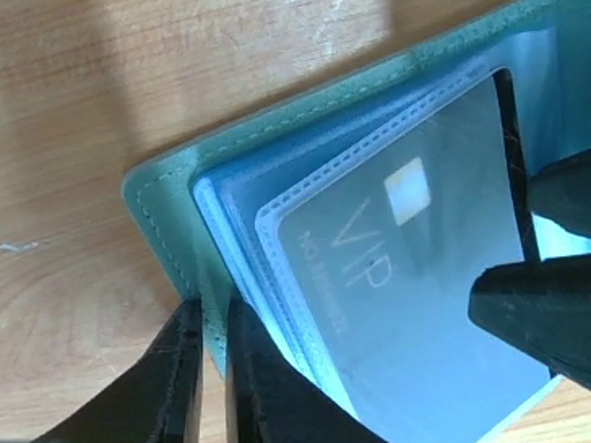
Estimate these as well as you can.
* **pixel <159, 224> z distance from camera (centimetres):** 13.5
* **est. distance pixel <159, 224> to pixel <359, 205> (centimetres):** 3.8
* **direct distance pixel <39, 406>–pixel <575, 408> (centimetres):** 14.4
* **pixel <359, 205> depth (from camera) (centimetres):** 13.1
* **pixel <267, 174> camera depth (centimetres):** 12.4
* **pixel <96, 150> range from camera (centimetres):** 12.4
